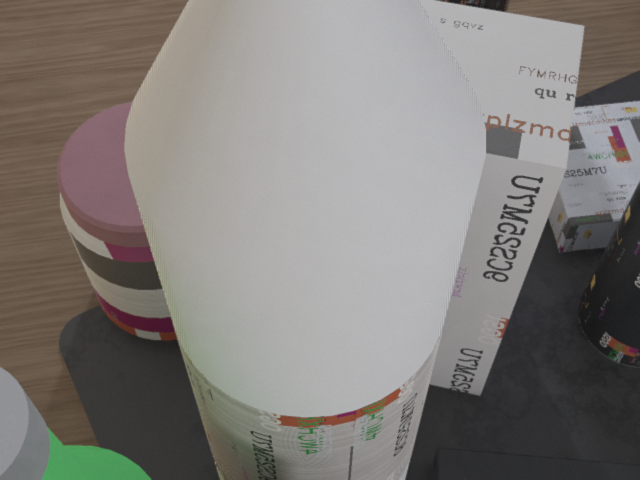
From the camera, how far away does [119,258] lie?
1.236ft

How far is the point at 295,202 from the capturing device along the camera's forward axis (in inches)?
7.27

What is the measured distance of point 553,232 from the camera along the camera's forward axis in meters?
0.48

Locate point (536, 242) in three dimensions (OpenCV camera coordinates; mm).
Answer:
(76, 1, 314)

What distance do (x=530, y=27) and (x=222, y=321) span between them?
0.531ft

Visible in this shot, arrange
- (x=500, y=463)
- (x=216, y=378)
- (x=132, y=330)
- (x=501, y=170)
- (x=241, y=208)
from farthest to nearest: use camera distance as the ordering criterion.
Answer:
(x=132, y=330) > (x=500, y=463) > (x=501, y=170) > (x=216, y=378) > (x=241, y=208)

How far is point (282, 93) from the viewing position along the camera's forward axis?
17.3 cm

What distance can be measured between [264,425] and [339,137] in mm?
122

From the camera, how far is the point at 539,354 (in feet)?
1.45

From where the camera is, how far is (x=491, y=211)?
0.30 m

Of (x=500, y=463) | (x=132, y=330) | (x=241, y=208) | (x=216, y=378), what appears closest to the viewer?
(x=241, y=208)

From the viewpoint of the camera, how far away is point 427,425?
421 millimetres

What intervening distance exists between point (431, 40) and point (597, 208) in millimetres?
291

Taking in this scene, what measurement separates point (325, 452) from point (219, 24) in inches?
6.23

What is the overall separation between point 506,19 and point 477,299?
11.0 cm

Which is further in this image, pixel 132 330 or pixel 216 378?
pixel 132 330

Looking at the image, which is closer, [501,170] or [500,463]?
[501,170]

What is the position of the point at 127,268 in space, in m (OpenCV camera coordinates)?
(-0.082, 0.012, 0.381)

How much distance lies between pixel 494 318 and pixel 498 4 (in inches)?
7.04

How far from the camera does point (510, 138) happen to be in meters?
0.28

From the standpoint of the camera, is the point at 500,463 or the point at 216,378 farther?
the point at 500,463

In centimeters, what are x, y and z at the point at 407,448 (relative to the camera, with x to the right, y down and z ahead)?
(3.3, 7.9, 33.8)

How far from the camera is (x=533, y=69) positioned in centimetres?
29.9
